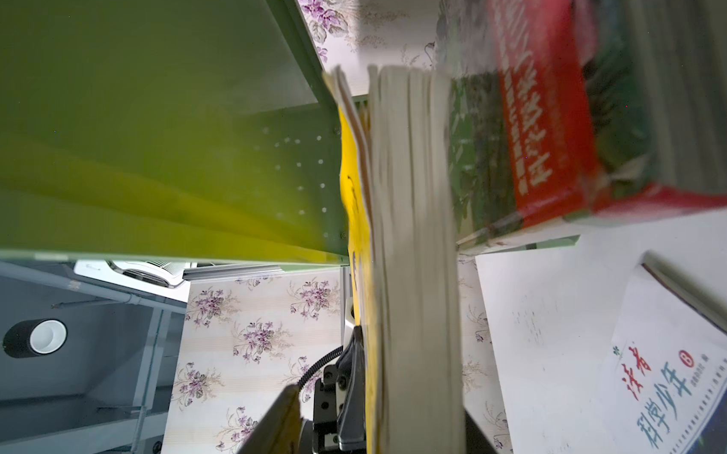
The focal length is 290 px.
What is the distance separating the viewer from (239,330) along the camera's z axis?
0.901m

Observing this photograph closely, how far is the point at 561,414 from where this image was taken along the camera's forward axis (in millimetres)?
403

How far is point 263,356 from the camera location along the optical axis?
86.1 centimetres

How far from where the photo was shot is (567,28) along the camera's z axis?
7.6cm

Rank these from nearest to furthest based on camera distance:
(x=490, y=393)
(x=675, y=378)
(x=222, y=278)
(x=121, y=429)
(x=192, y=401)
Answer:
1. (x=675, y=378)
2. (x=490, y=393)
3. (x=192, y=401)
4. (x=222, y=278)
5. (x=121, y=429)

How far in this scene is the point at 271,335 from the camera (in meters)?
0.881

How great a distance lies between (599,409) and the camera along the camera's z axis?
31.5 cm

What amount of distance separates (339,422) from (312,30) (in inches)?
15.65

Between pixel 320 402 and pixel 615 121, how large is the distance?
0.274 meters

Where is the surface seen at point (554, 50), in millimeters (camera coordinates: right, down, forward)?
(54, -46, 83)

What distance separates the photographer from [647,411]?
247 millimetres

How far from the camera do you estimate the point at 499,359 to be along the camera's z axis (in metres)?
0.689

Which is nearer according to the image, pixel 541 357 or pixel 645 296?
pixel 645 296

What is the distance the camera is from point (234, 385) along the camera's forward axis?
0.840 meters

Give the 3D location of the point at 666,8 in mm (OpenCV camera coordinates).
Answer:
(63, -43, 62)

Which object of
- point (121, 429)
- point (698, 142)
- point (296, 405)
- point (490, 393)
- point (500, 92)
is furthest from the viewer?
point (121, 429)

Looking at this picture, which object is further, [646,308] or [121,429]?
[121,429]

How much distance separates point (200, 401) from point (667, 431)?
3.292 feet

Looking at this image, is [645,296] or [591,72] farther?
[645,296]

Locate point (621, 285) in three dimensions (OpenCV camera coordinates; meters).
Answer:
(0.245, 0.052, 0.274)

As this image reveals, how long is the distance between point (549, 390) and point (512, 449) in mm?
366

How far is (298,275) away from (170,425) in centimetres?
53.9

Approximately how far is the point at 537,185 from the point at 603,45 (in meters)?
0.042
